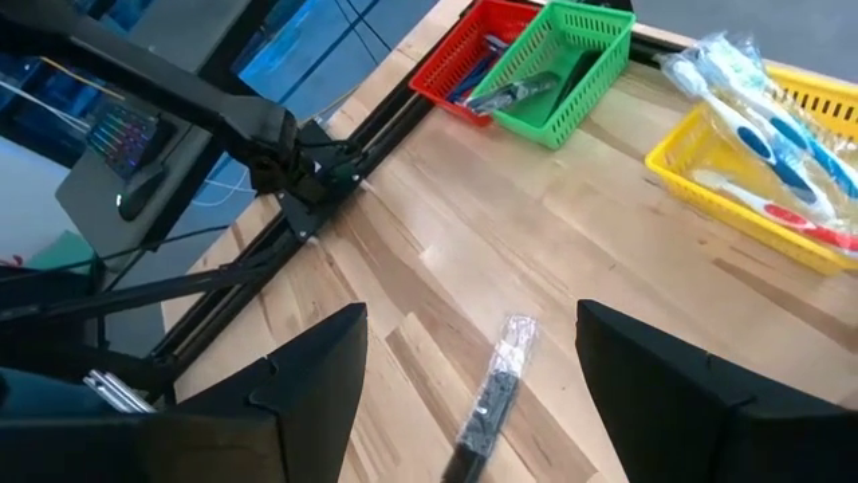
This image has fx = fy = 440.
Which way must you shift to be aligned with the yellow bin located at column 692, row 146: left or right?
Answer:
Pretty sure it's right.
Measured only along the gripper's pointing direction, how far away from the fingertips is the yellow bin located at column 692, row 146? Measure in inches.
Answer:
Roughly 10.6 in ahead of the tips.
